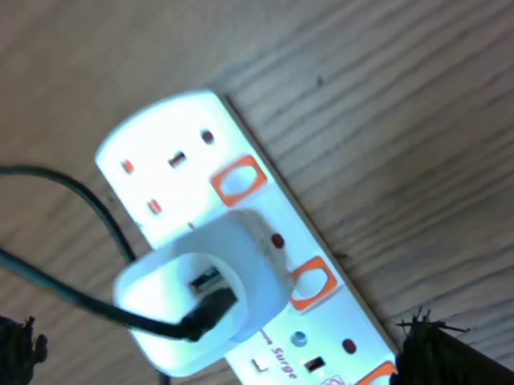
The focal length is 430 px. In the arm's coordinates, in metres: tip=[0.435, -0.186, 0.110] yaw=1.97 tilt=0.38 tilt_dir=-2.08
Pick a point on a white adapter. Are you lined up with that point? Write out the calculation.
White adapter: pixel (221, 256)
Where the gripper would land: (261, 260)
Offset right in the image ≈ -0.014 m
Offset up in the image ≈ 0.002 m
Image right, in the arm's axes = (cos(yaw), sin(yaw)) = (cos(1.97), sin(1.97)) = (-0.389, 0.921)
Image up, in the arm's axes = (-sin(yaw), cos(yaw)) = (-0.921, -0.389)
Move = offset right · image right + offset up · image up = -0.014 · (-0.389, 0.921) + 0.002 · (-0.921, -0.389) = (0.004, -0.014) m
New position = tip + move = (0.435, -0.186) + (0.004, -0.014) = (0.439, -0.200) m
Distance to move = √(0.004² + (-0.014)²) = 0.015 m
Lined up (within 0.02 m)? 0.015 < 0.02, so yes
